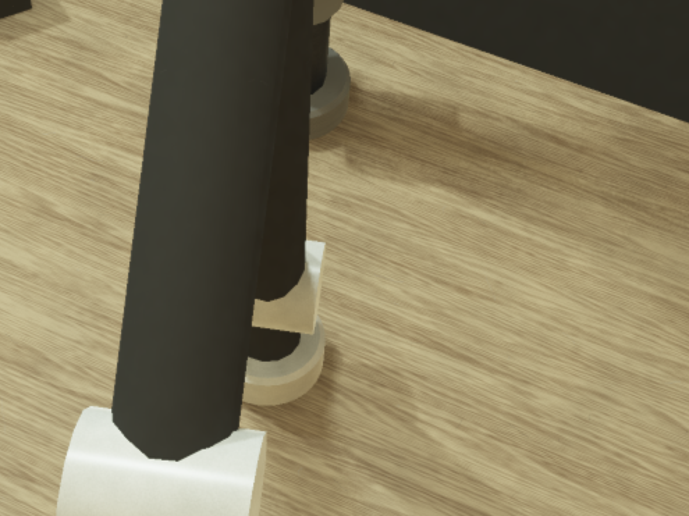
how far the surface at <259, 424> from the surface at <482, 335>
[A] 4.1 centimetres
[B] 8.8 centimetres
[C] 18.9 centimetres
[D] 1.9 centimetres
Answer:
C
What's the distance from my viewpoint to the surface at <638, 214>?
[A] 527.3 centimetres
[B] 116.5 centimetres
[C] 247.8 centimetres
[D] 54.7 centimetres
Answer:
B
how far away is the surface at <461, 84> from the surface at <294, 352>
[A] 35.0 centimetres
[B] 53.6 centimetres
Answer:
A
